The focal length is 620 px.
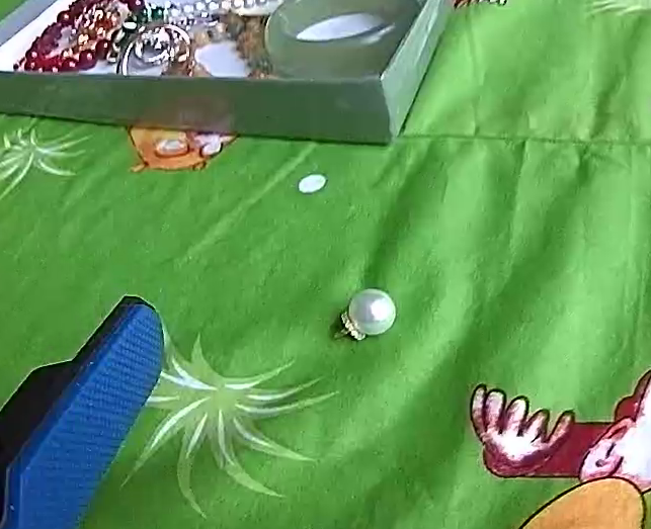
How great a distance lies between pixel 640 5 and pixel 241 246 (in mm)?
239

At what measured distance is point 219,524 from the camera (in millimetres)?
164

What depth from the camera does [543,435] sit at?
158 mm

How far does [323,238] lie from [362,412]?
0.072 m

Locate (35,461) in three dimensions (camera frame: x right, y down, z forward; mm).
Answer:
(-40, 28, 76)

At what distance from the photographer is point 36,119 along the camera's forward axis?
33.0cm

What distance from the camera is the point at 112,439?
9.9cm

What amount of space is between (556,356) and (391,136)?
0.114m

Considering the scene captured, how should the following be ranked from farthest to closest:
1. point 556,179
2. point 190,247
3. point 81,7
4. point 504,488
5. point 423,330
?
point 81,7, point 190,247, point 556,179, point 423,330, point 504,488

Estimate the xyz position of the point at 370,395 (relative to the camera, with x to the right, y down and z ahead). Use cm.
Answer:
(1.2, 3.9, 18.0)

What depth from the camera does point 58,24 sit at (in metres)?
0.371

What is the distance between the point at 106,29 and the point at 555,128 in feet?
0.945

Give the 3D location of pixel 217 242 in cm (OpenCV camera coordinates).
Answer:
(-4.1, -0.8, 23.6)

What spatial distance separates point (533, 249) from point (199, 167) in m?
0.145

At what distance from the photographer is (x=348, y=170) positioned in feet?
0.805

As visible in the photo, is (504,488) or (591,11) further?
(591,11)

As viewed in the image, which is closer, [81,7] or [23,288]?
[23,288]

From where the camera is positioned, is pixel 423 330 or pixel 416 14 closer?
pixel 423 330

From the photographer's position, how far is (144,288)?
0.228 metres

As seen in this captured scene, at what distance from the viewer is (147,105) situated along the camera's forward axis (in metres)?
0.281

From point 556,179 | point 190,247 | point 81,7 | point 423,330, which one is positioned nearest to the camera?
point 423,330

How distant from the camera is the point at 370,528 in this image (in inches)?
6.07

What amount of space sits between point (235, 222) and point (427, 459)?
120 millimetres
